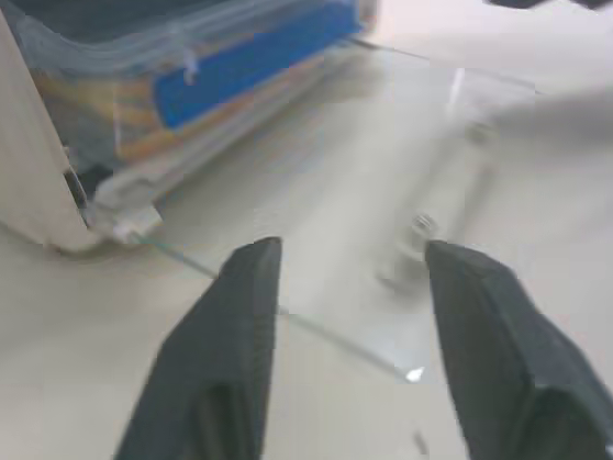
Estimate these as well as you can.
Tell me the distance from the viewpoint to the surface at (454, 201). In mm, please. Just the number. 235
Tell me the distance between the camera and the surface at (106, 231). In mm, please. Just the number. 190
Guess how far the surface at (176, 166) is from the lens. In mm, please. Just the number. 205
